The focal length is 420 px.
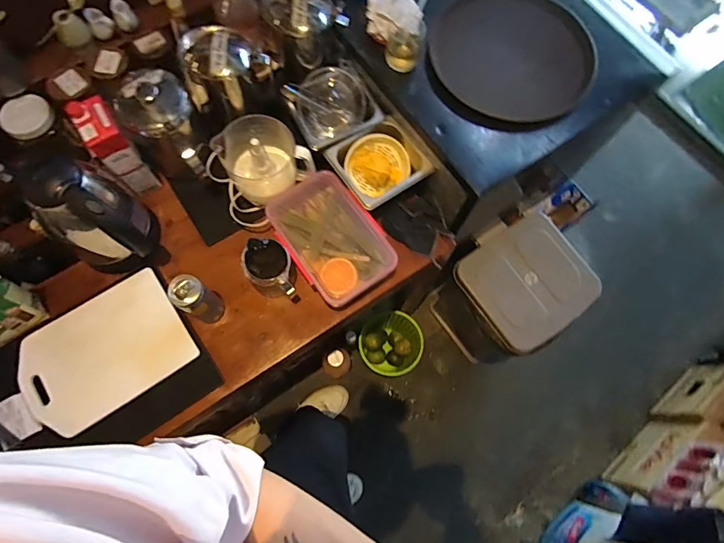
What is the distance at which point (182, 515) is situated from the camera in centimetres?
23.8

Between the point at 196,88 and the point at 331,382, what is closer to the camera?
the point at 196,88

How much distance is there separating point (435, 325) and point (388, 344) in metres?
0.177

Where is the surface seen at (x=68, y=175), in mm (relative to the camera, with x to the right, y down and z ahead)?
(-473, -154, 682)

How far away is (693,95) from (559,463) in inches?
66.16

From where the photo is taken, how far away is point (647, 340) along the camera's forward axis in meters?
1.532

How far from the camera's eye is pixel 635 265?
1.605 metres

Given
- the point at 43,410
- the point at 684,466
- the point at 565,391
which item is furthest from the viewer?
the point at 565,391

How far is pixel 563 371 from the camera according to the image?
1477 mm

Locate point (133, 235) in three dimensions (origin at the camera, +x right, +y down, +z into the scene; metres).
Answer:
(-0.419, -0.065, 0.775)

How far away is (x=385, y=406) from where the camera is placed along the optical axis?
57.98 inches

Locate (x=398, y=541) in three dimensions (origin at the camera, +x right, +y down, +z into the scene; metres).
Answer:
(0.118, 0.868, 1.356)

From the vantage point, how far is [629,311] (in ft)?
5.127

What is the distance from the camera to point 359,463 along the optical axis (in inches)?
57.06

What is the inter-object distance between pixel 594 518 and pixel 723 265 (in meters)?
0.986

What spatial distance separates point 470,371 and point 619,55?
99.6cm

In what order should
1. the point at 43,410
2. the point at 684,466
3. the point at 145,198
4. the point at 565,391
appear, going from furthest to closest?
the point at 565,391 → the point at 684,466 → the point at 145,198 → the point at 43,410

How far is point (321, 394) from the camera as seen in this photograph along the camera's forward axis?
143.7cm

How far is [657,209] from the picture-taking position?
1.616 m

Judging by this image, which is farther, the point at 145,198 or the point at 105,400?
the point at 145,198

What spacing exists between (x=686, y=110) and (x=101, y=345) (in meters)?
2.342

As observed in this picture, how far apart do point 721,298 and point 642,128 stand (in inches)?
27.18
